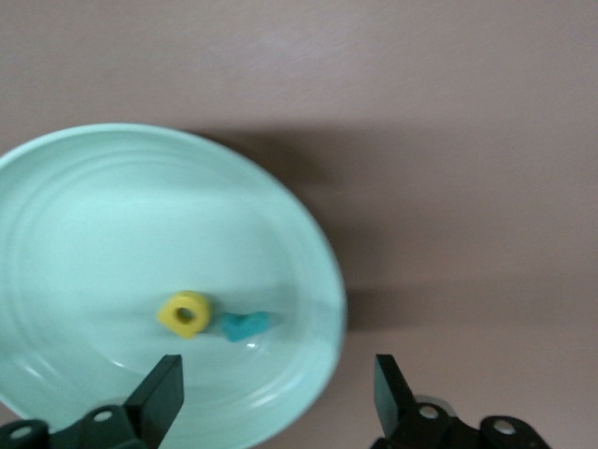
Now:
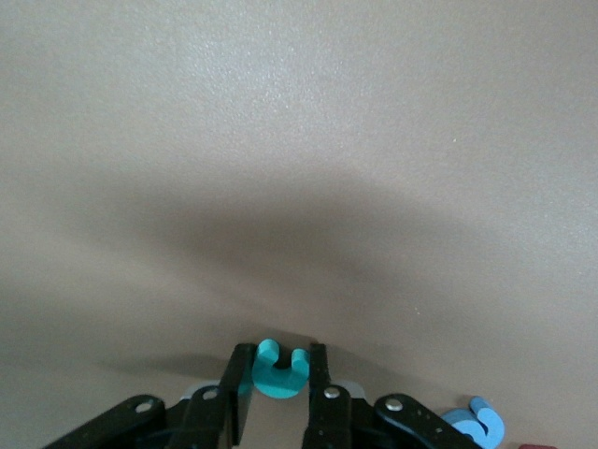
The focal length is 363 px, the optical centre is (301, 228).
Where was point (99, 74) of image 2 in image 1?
out of view
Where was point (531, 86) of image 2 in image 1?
out of view
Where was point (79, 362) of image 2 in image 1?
out of view
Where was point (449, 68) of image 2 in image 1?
out of view
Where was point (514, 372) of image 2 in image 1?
out of view
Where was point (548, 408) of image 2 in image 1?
out of view
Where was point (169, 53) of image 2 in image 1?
out of view
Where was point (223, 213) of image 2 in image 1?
out of view
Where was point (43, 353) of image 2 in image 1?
out of view
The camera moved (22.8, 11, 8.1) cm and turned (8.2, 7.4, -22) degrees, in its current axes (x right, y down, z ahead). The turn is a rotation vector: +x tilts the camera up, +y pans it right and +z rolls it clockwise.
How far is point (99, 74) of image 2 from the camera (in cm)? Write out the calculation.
In image 1: out of view, so can't triangulate
Depth ≈ 13.0 cm
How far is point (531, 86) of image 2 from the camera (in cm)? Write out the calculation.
In image 1: out of view, so can't triangulate
Depth ≈ 14.0 cm
